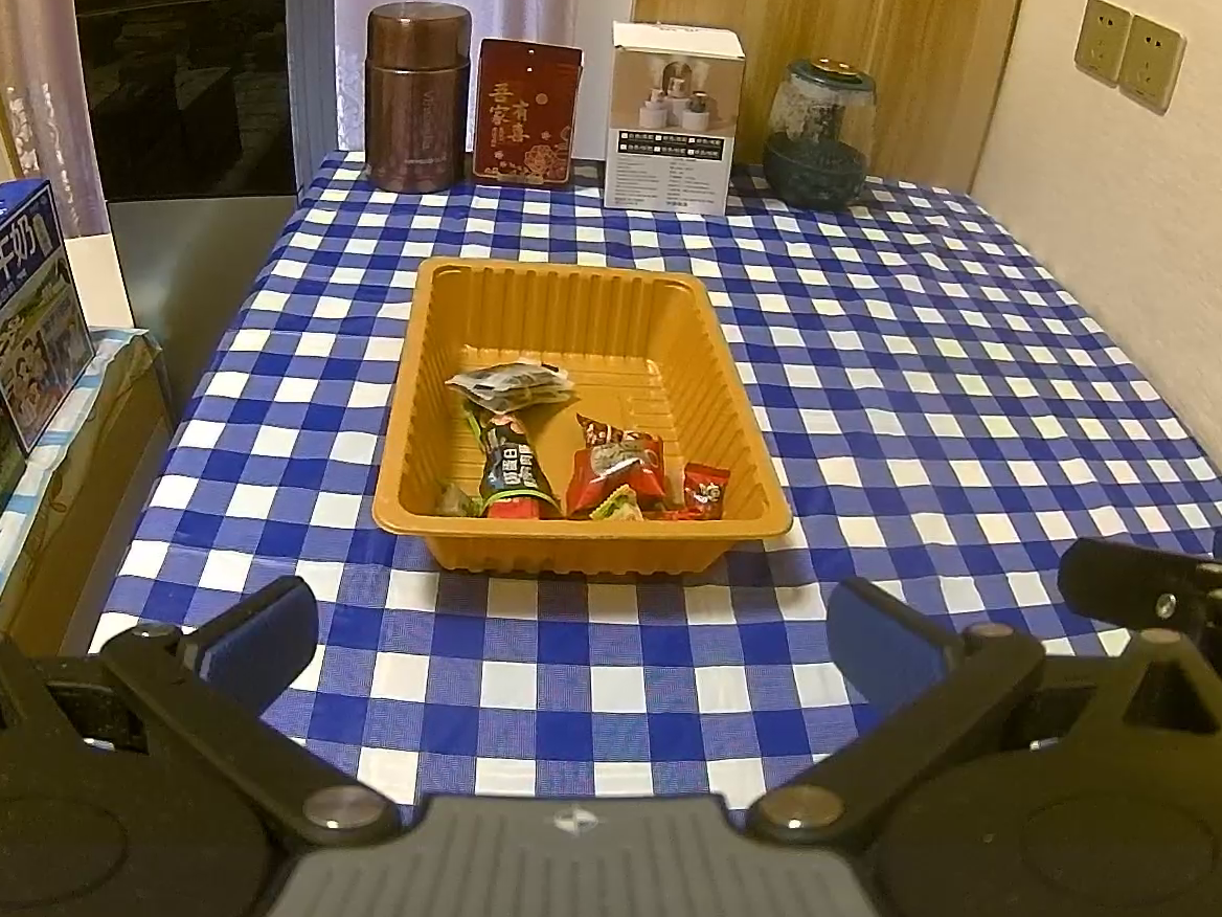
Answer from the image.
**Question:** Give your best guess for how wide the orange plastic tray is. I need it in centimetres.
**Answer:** 21 cm

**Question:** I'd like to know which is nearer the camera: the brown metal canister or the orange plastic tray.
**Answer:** the orange plastic tray

